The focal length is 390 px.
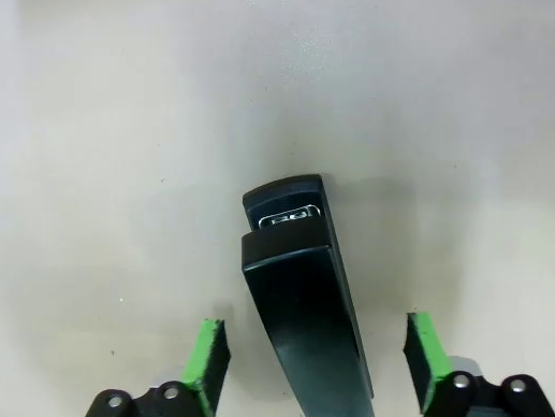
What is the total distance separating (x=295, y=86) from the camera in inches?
5.86

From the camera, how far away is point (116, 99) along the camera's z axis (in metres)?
0.152

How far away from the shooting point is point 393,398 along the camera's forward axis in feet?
0.635

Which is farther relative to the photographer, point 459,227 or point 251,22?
point 459,227

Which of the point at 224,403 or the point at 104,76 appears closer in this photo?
the point at 104,76

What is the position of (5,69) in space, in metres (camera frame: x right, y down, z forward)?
(-0.132, -0.068, 0.148)

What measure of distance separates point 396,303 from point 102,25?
184 mm

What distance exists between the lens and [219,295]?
0.177 meters

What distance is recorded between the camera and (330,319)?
0.124 metres

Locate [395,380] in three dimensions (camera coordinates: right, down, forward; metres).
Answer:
(0.063, 0.093, 0.190)

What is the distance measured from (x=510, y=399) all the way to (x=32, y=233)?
0.210 m

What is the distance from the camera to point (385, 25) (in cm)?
14.0

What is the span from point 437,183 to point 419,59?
2.09 inches

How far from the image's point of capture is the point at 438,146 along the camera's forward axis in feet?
0.503

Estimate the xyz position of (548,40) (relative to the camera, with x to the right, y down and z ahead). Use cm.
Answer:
(12.2, -7.9, 13.6)

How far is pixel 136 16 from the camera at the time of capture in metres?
0.142

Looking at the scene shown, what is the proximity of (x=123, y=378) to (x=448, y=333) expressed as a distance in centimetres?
18.0

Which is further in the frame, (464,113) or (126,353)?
(126,353)

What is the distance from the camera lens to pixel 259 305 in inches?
4.78

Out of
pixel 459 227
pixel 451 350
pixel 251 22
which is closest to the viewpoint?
pixel 251 22

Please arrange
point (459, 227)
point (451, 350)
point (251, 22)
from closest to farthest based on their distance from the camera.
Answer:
point (251, 22)
point (459, 227)
point (451, 350)

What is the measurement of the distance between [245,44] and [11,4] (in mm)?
122

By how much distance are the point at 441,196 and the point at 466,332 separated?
0.256 feet
